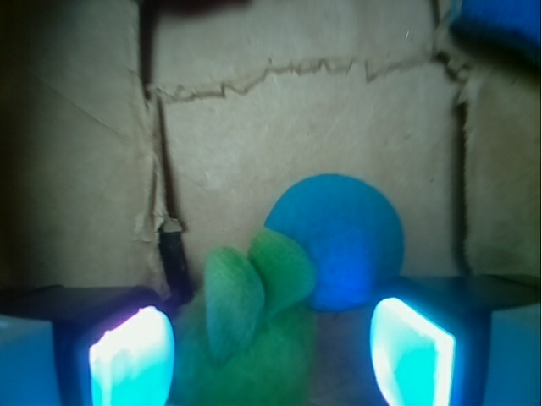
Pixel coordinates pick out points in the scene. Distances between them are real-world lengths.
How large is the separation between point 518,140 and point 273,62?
0.09m

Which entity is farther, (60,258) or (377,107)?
(60,258)

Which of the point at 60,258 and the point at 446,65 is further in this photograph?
the point at 60,258

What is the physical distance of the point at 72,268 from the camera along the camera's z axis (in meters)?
0.11

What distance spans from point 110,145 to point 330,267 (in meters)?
0.09

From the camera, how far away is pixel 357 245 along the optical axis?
0.08 meters

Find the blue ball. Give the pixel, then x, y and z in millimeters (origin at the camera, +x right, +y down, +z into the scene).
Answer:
(338,242), at (24, 10, 82)

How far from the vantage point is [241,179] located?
0.10 meters

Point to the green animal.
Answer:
(250,330)

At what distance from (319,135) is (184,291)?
7.9cm

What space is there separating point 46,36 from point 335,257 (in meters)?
0.14

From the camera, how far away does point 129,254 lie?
0.11 metres

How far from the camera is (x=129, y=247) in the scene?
109 millimetres

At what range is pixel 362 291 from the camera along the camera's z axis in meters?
0.08

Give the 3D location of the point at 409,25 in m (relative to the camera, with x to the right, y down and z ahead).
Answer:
(0.051, -0.061, 0.089)

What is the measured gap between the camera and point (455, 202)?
0.10m

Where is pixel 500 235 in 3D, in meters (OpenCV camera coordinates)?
(0.083, 0.010, 0.089)

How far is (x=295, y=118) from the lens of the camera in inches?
3.89
